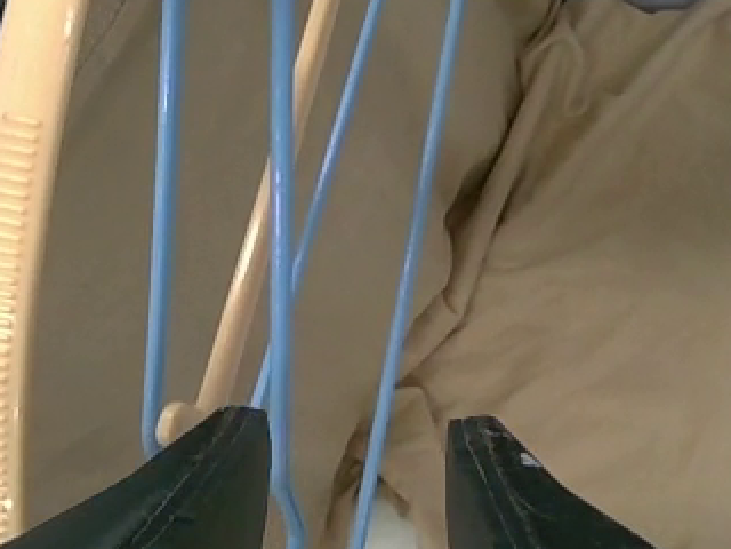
Comparing how far pixel (474, 454) and pixel (627, 106) are from the camera, the nearer is pixel (474, 454).
Judging by eye, pixel (620, 149) is 55.7 centimeters from the camera.
Seen from the camera, pixel (540, 449) lies at a depth of 51.3 centimeters.
Along the camera's viewing axis, pixel (647, 399) is 50.7 centimeters out.
Relative to the camera, pixel (668, 33) sits at a depth of 57.0 centimeters.
Between pixel (627, 106) and pixel (647, 399), the distance is 18.3 centimeters.
